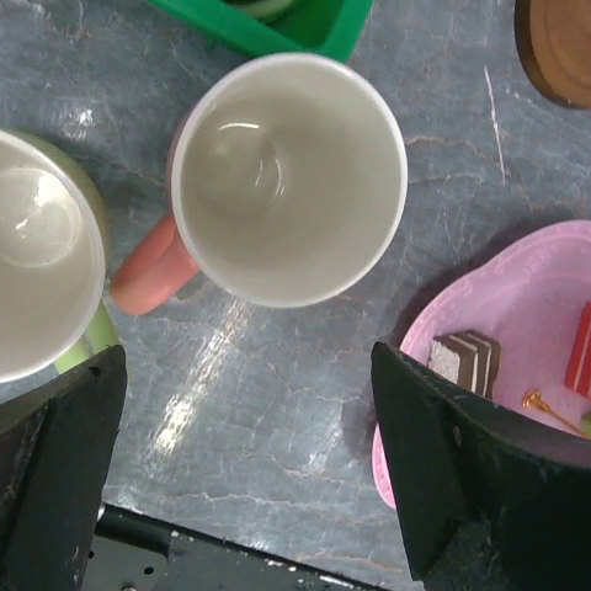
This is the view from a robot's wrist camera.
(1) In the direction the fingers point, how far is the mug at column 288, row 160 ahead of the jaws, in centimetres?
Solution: 13.8 centimetres
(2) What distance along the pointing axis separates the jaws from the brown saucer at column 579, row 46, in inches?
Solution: 7.9 inches
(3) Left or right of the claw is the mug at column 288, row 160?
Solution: right
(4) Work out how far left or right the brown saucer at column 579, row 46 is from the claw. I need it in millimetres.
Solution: 187 millimetres to the right
